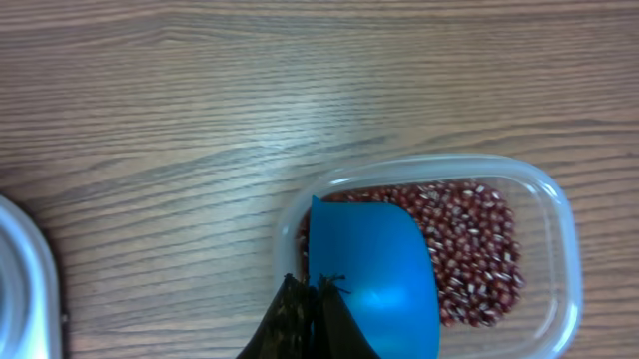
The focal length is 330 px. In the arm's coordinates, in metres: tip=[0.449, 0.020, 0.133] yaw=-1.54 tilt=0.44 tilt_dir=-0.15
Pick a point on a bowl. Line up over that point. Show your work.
Bowl: pixel (533, 334)
Spot straight below the gripper: (301, 228)
Offset right in the picture ≈ 0.177 m
Offset up in the picture ≈ -0.080 m
Picture right, in the arm's axes = (cos(yaw), sin(yaw)) = (cos(-1.54), sin(-1.54)) = (0.031, -1.000)
Picture up, in the arm's axes = (-sin(yaw), cos(yaw)) = (1.000, 0.031)
Move = offset right × picture right + offset up × picture up = 0.177 × (0.031, -1.000) + (-0.080) × (1.000, 0.031) = (-0.075, -0.179) m
Goal = tip + move = (0.449, 0.020) + (-0.075, -0.179) = (0.374, -0.159) m
Distance to move = √((-0.075)² + (-0.179)²) = 0.194 m
Already lined up (within 0.02 m)? 0.194 ≥ 0.02, so no
